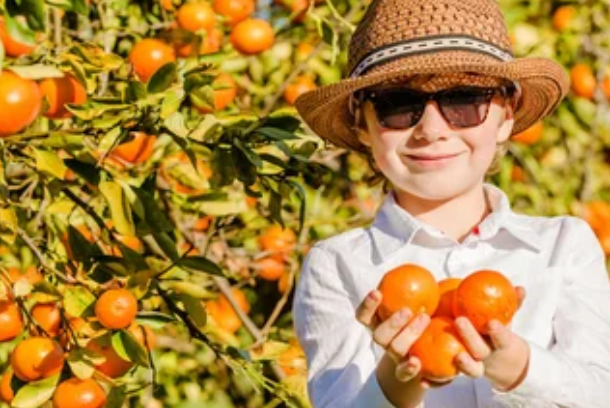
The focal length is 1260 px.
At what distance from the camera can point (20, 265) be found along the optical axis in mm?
2239

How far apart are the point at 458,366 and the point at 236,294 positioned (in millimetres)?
1354

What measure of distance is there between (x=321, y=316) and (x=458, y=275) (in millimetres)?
197

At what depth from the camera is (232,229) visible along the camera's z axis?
2.69m

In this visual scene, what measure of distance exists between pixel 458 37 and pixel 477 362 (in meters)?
0.57

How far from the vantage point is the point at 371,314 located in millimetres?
1411

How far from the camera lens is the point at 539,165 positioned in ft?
11.1

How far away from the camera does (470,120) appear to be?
1.75m

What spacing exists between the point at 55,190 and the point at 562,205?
1.62 m

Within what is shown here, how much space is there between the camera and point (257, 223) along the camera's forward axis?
101 inches

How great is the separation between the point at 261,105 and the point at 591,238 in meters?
1.30

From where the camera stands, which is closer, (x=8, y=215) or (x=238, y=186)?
(x=8, y=215)

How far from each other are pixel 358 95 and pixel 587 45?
1631mm

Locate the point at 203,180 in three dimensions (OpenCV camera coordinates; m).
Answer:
(-0.17, -0.04, 2.07)

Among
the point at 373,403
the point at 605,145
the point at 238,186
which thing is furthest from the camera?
the point at 605,145

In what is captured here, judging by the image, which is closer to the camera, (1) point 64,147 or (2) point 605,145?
(1) point 64,147

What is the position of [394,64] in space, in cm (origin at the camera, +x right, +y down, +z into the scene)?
(12, -19, 173)

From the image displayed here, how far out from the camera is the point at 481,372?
4.48 ft

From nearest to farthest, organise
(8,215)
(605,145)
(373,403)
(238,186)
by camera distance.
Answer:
(373,403) → (8,215) → (238,186) → (605,145)

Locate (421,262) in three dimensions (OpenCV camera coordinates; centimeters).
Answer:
(16, 8, 174)

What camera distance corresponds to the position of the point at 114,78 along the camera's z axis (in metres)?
2.25

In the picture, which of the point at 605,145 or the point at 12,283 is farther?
the point at 605,145

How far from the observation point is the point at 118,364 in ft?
5.69
